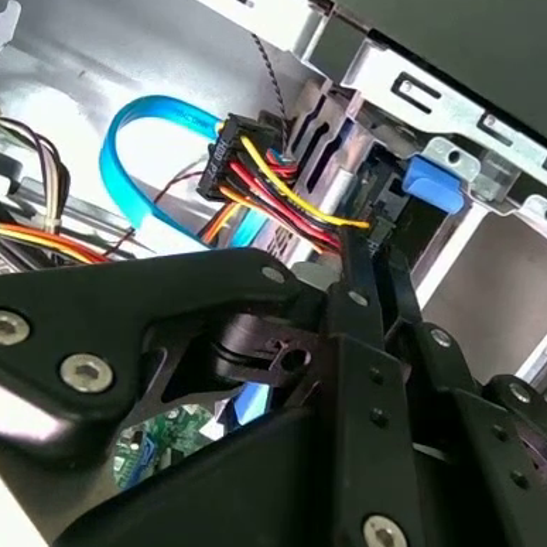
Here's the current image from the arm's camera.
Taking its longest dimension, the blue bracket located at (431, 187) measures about 1.9cm.
